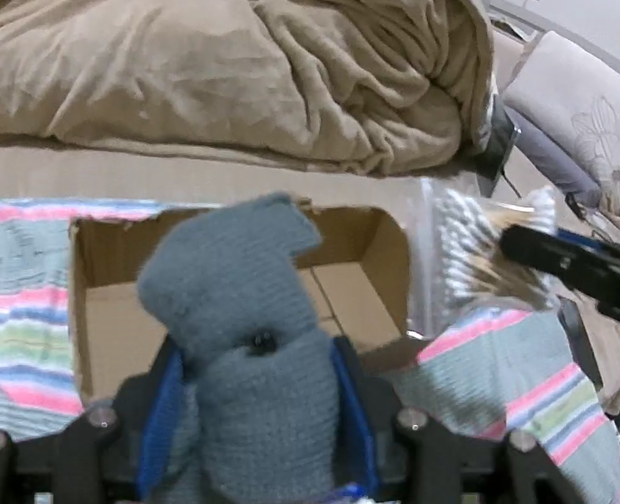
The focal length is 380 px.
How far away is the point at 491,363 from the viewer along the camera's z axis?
1.068ft

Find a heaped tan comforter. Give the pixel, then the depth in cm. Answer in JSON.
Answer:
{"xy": [164, 48], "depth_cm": 38.8}

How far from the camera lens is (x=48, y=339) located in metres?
0.21

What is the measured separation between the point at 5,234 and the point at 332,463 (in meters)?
0.31

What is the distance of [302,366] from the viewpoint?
0.329 ft

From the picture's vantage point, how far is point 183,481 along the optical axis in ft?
0.31

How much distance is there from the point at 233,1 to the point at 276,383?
22.20 inches

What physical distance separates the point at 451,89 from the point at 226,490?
27.71 inches

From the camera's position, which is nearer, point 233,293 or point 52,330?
point 233,293

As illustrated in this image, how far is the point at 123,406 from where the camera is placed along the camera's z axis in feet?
0.25

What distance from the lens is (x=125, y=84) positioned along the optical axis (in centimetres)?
37.5

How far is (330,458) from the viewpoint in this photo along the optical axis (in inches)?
3.82

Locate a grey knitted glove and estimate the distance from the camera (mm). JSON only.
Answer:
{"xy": [245, 322], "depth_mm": 102}

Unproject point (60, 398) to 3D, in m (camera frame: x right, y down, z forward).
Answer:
(-0.154, 0.094, 0.190)

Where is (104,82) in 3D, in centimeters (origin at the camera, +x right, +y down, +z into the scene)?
(-23.1, -19.8, 36.2)

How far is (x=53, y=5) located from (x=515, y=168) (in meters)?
1.14

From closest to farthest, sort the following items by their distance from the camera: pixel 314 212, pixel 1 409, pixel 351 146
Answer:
pixel 1 409 → pixel 314 212 → pixel 351 146

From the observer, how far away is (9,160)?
0.34 m

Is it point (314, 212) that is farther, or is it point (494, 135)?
point (494, 135)

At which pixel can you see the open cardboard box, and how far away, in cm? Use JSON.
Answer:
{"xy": [357, 278], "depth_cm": 35.3}
